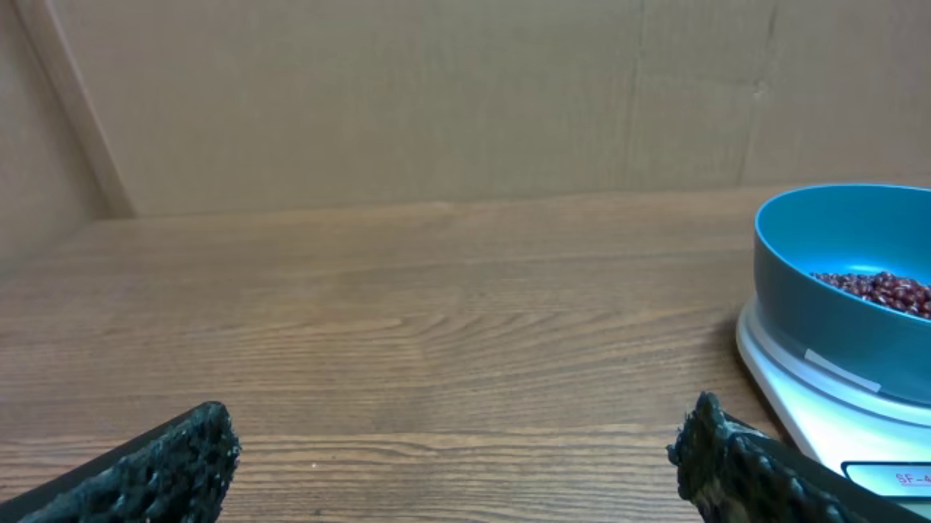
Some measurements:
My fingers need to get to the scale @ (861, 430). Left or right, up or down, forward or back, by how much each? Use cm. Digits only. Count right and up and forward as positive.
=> +21.1, -11.8, +11.5
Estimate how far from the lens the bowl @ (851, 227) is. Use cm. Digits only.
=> 33.3
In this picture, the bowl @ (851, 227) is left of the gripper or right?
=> right
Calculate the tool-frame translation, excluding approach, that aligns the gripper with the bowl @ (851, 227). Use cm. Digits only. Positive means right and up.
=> +27.4, -5.1
